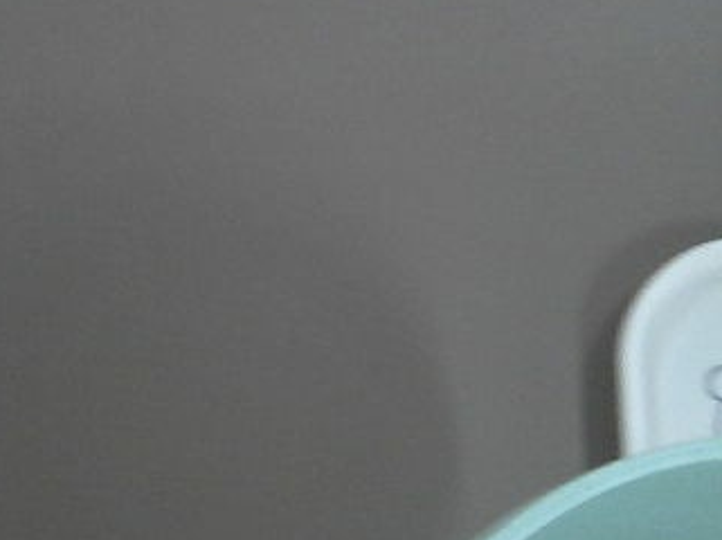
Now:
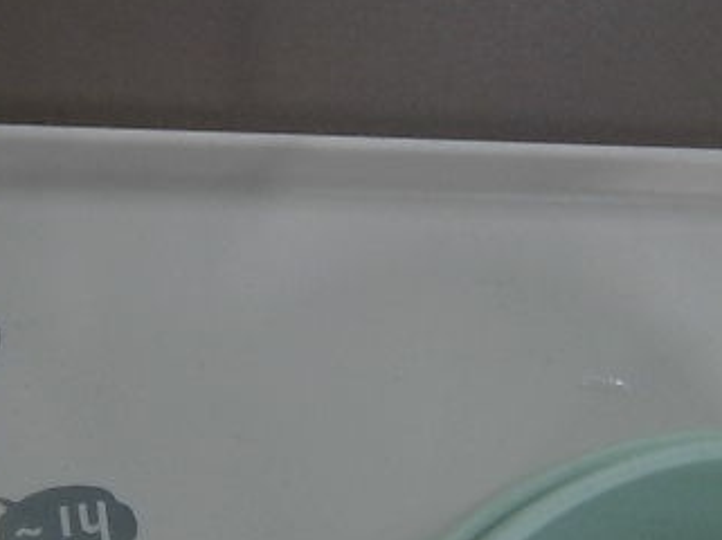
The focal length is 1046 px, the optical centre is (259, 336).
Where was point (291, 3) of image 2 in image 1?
out of view
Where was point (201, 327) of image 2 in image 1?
out of view
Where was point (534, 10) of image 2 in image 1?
out of view
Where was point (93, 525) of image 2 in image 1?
out of view
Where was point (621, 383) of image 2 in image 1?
out of view
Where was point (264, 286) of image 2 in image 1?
out of view
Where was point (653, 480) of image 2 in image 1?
out of view
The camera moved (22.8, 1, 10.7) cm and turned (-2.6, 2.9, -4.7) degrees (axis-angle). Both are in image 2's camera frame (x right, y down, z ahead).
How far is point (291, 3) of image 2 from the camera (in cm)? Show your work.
In image 1: out of view, so can't triangulate
Depth ≈ 22.1 cm
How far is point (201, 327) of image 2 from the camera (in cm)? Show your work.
In image 1: out of view, so can't triangulate
Depth ≈ 21.7 cm
